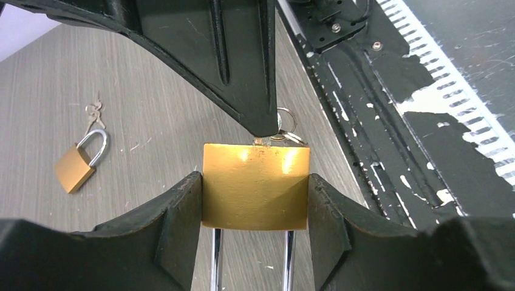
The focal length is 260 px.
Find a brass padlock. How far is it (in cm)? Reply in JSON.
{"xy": [74, 168], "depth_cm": 39.4}
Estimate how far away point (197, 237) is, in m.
0.131
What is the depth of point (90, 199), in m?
0.384
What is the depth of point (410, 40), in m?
0.294
